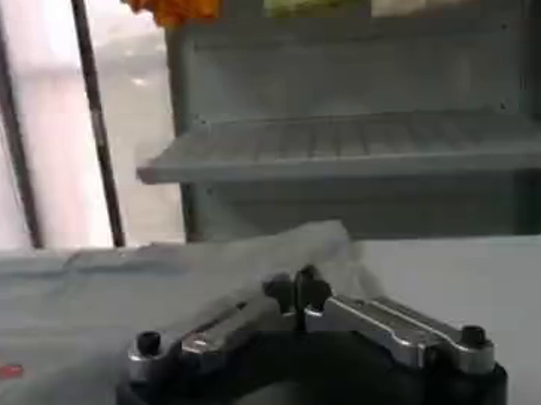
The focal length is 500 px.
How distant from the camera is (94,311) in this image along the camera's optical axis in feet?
1.234

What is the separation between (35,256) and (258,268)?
0.226m

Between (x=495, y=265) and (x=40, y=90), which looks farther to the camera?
(x=40, y=90)

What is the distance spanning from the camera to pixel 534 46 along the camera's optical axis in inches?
46.16

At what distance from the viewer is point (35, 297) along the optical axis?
407 mm

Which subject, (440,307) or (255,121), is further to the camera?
(255,121)

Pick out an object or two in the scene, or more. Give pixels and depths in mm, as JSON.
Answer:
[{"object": "shirt", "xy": [70, 305], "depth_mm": 389}]

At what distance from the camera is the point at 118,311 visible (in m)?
0.373

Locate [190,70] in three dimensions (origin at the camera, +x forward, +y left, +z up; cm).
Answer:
(132.7, 21.6, 35.6)

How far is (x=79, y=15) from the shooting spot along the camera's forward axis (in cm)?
85.7

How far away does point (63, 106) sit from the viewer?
166.4 centimetres

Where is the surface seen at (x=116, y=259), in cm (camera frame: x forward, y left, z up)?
(45.8, 14.1, -5.2)

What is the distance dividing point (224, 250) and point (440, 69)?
0.991 metres

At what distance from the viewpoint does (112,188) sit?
0.945m

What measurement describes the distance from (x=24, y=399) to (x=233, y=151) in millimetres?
827

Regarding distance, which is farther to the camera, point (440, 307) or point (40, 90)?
point (40, 90)

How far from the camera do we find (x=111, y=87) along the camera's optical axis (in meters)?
1.604

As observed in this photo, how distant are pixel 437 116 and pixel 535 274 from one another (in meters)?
0.911
